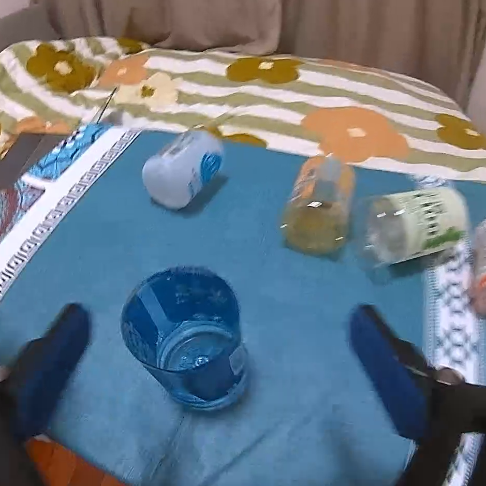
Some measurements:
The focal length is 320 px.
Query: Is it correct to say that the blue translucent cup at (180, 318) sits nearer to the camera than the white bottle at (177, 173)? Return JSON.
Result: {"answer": "yes"}
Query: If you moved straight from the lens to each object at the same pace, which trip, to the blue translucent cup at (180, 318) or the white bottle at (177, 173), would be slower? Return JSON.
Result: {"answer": "the white bottle"}
